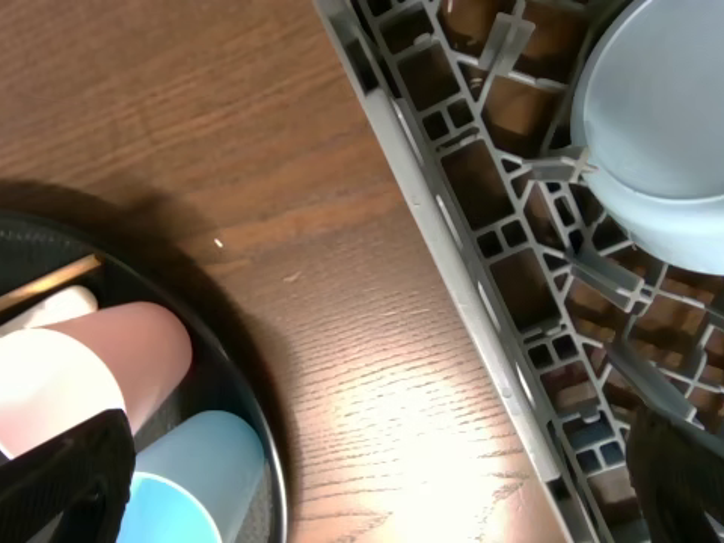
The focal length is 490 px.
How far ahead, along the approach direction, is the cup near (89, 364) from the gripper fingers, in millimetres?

108 millimetres

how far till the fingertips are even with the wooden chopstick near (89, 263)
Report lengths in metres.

0.192 metres

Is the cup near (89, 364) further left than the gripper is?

Yes

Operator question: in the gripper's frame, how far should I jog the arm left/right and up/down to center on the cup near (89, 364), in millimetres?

Left by 130 millimetres; down by 58 millimetres

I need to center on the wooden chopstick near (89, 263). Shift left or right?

Left

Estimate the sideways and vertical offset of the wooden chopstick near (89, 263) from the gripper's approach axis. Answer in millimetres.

Left by 173 millimetres; down by 46 millimetres

